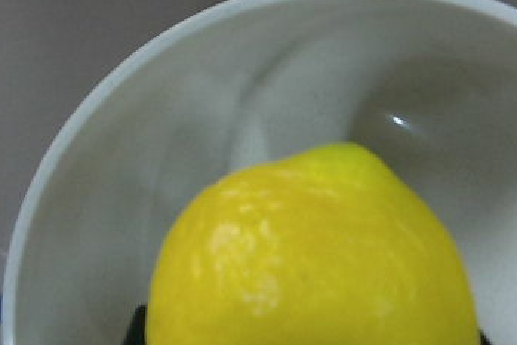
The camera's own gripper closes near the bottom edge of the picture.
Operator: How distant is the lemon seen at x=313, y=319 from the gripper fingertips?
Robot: 3.1 cm
